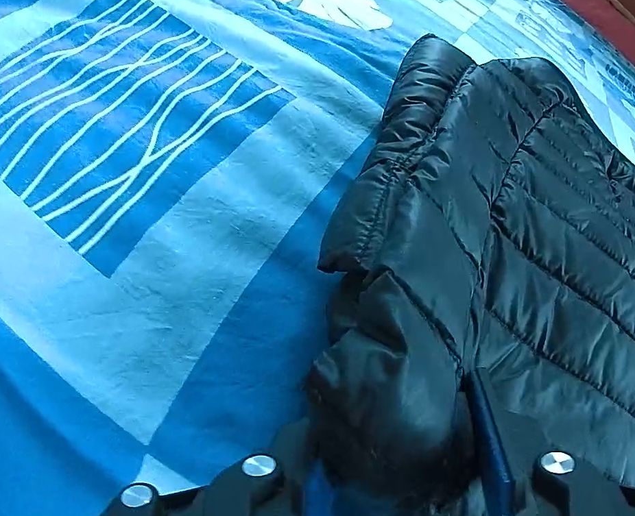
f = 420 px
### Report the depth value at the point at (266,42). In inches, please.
9.2

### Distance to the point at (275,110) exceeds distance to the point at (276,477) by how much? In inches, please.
5.2

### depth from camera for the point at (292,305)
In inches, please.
6.2

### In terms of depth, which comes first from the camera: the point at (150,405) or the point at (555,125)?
point at (150,405)

